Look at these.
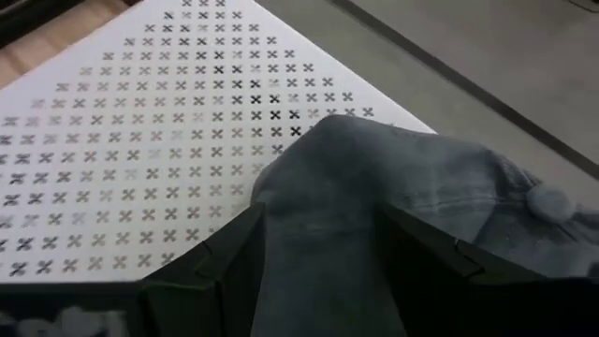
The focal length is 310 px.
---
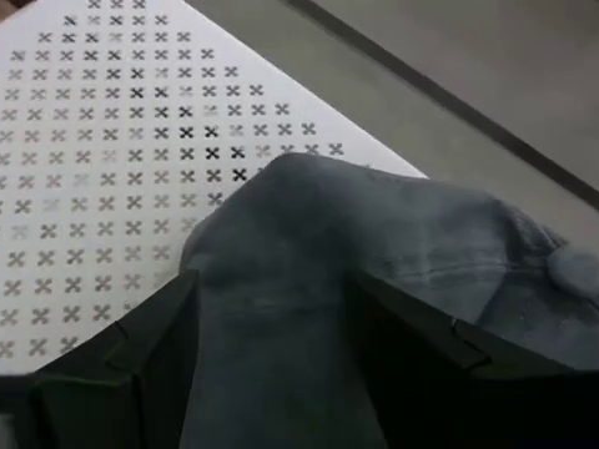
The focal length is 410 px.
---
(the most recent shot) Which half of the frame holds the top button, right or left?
right
